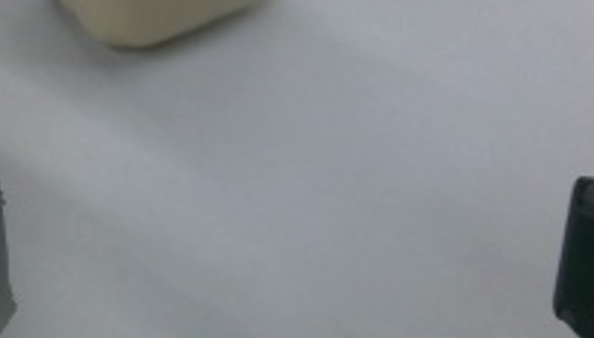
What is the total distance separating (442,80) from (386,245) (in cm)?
7.4

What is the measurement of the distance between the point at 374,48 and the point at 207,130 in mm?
72

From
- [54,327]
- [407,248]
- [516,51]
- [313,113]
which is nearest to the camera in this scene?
[54,327]

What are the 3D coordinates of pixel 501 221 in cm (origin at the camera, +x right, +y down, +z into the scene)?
(5.7, 1.5, 18.8)

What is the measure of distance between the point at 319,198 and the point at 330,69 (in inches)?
2.33

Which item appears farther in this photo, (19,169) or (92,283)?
(19,169)

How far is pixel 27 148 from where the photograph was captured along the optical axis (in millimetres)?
198

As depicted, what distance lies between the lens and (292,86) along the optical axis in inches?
8.76

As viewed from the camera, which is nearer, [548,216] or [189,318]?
[189,318]

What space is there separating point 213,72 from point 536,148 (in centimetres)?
10.9

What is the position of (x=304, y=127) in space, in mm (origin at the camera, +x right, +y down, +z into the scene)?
(2, -13, 209)

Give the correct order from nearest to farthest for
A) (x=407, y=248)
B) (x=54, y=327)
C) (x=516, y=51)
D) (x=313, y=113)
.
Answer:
(x=54, y=327) < (x=407, y=248) < (x=313, y=113) < (x=516, y=51)

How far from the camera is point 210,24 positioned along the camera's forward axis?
0.799 ft

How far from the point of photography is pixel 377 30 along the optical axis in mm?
245

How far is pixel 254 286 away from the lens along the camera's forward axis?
0.170m

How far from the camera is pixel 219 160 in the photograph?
199 mm

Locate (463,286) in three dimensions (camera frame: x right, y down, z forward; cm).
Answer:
(4.3, 3.1, 17.3)

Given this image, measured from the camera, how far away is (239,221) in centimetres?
18.3

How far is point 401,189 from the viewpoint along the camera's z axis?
0.637 feet

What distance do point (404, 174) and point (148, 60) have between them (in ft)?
0.331

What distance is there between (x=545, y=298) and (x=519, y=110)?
0.070 meters

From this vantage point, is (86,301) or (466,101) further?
(466,101)

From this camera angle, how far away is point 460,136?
0.209m
